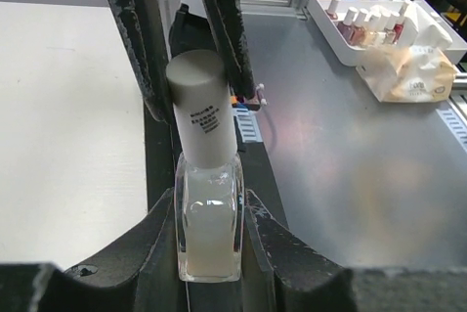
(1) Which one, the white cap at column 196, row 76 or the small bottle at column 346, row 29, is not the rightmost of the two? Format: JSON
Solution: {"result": "the white cap"}
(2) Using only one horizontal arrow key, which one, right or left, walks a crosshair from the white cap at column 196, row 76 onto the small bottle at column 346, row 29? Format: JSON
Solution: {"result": "right"}
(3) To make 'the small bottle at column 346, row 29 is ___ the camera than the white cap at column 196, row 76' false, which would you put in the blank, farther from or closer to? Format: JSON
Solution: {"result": "closer to"}
